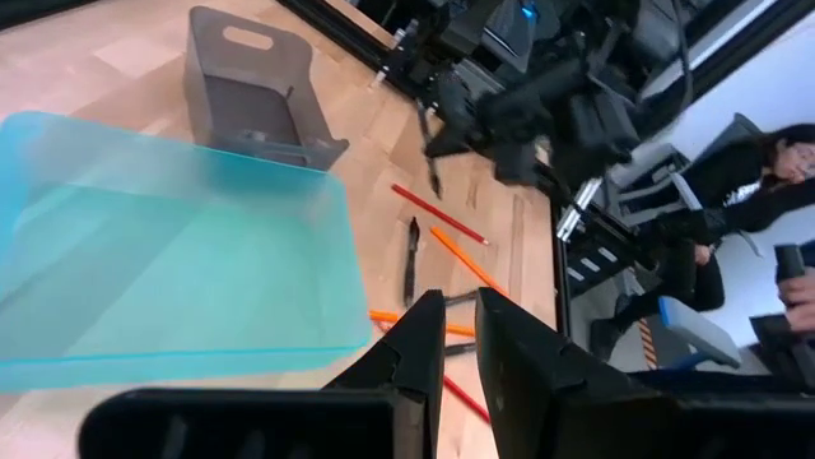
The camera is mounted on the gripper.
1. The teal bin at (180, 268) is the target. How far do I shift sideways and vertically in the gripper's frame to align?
21.1 centimeters left; 9.4 centimeters down
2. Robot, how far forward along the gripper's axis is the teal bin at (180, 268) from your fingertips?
22.6 centimeters
